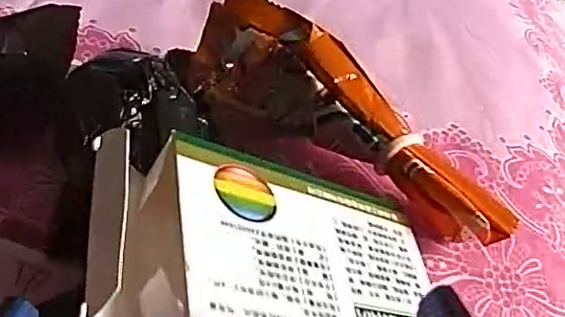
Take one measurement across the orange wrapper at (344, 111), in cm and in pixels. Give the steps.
Real span ≈ 13.6 cm
Opposite edges: (201, 34), (480, 185)
Span in pixels = √((480 − 201)² + (185 − 34)²) = 317 px
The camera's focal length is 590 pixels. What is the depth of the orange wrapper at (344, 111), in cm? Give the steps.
Distance from the camera = focal length × real span / span in pixels = 590 × 13.6 / 317 = 25.3 cm
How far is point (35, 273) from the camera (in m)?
0.19
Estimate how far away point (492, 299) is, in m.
0.21
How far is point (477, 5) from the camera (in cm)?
37.9
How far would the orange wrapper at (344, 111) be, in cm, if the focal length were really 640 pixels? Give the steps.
Distance from the camera = focal length × real span / span in pixels = 640 × 13.6 / 317 = 27.5 cm
